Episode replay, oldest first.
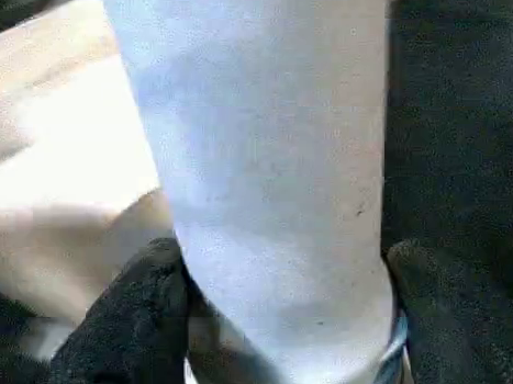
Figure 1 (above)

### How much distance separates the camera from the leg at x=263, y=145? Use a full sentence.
The camera's distance to the leg at x=263, y=145 comes out to 6.2 cm.

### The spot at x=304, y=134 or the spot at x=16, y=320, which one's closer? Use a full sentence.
Of the spot at x=16, y=320 and the spot at x=304, y=134, the lower depth value goes to the spot at x=304, y=134.

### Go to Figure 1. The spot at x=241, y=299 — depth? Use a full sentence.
In camera coordinates, the spot at x=241, y=299 has a depth of 7.6 cm.

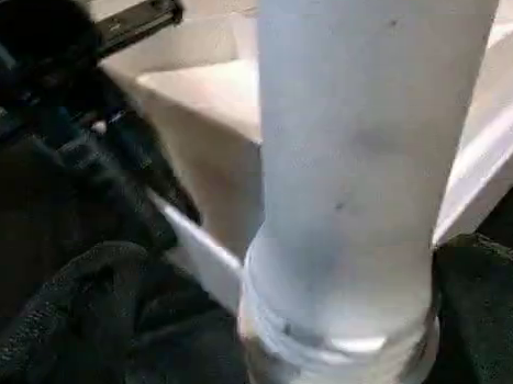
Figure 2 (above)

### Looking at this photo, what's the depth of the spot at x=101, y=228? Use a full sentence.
The distance between the lens and the spot at x=101, y=228 is 21.5 cm.

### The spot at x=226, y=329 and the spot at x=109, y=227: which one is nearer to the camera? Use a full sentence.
For the spot at x=226, y=329 versus the spot at x=109, y=227, closer to the camera is the spot at x=226, y=329.

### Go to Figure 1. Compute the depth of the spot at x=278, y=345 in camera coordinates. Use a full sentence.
The scene depth at the spot at x=278, y=345 is 7.9 cm.

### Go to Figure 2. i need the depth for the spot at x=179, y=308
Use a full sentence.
The photo places the spot at x=179, y=308 at a depth of 17.5 cm.

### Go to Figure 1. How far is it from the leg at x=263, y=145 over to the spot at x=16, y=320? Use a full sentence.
From the leg at x=263, y=145 to the spot at x=16, y=320 it is 17.6 cm.

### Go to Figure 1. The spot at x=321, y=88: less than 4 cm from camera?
no

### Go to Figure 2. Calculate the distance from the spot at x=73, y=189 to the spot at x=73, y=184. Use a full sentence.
The direct distance between the spot at x=73, y=189 and the spot at x=73, y=184 works out to 0.5 cm.

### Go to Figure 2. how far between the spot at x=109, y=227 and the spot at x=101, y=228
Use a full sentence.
Measured in 3D, the distance from the spot at x=109, y=227 to the spot at x=101, y=228 is 0.4 cm.

